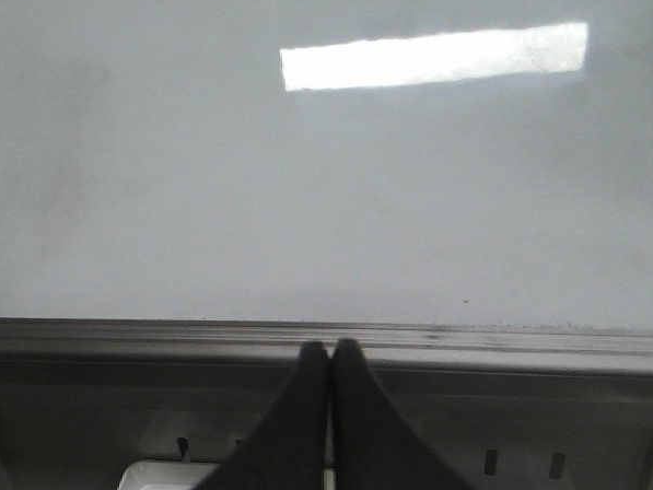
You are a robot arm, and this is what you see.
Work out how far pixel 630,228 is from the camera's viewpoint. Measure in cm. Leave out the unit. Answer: 24.7
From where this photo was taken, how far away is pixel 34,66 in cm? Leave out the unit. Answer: 30.4
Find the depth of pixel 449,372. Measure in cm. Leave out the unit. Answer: 24.6
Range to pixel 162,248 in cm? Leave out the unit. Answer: 27.6
